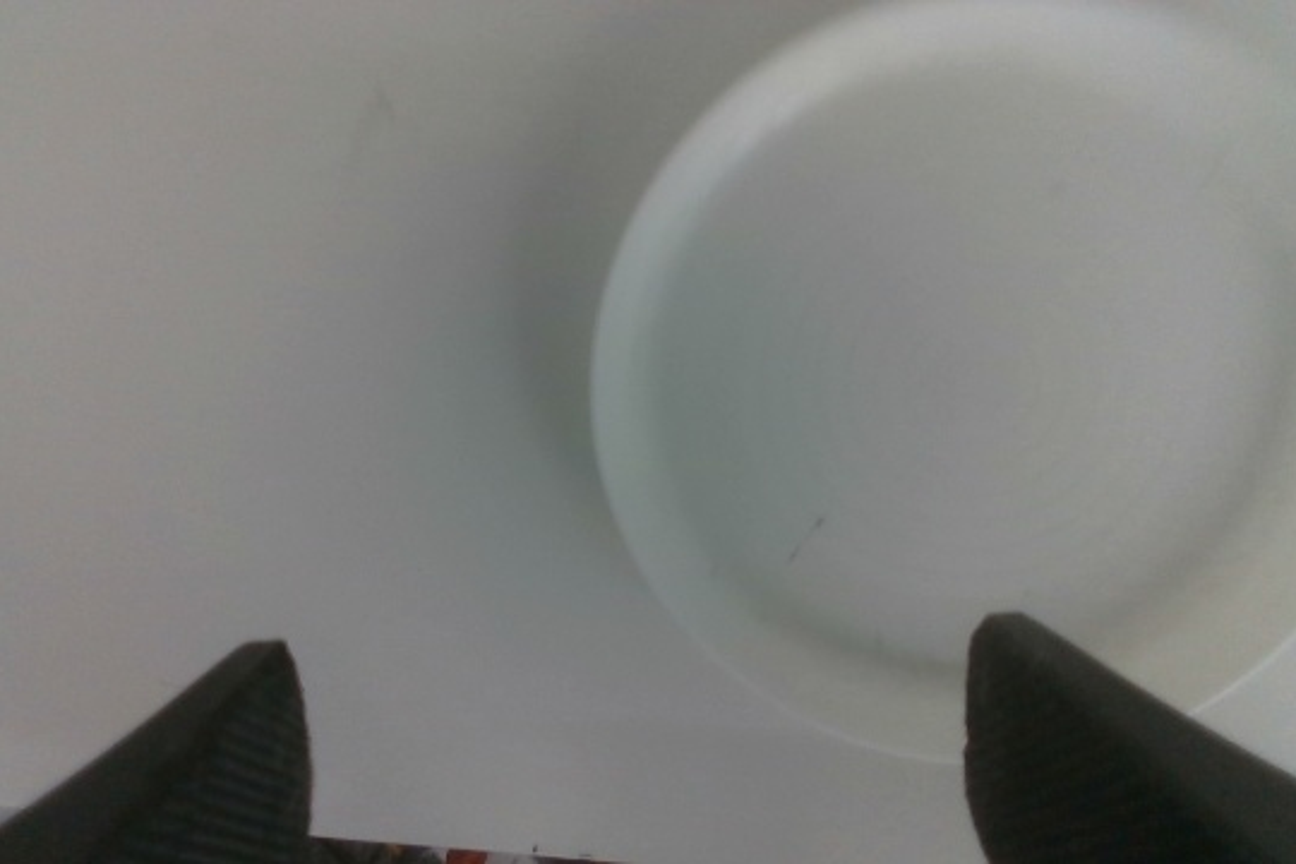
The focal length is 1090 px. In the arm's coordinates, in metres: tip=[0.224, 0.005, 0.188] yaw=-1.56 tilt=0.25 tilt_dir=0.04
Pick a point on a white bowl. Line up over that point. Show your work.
White bowl: at (958, 394)
Where the gripper would land: (633, 483)
Offset right in the image ≈ 0.080 m
Offset up in the image ≈ 0.021 m
Image right, in the arm's axes = (cos(yaw), sin(yaw)) = (cos(-1.56), sin(-1.56)) = (0.011, -1.000)
Image up, in the arm's axes = (-sin(yaw), cos(yaw)) = (1.000, 0.011)
Move = offset right · image right + offset up · image up = 0.080 · (0.011, -1.000) + 0.021 · (1.000, 0.011) = (0.022, -0.080) m
New position = tip + move = (0.224, 0.005) + (0.022, -0.080) = (0.246, -0.075) m
Distance to move = √(0.022² + (-0.080)²) = 0.083 m
Already lined up (within 0.02 m)? 0.083 ≥ 0.02, so no
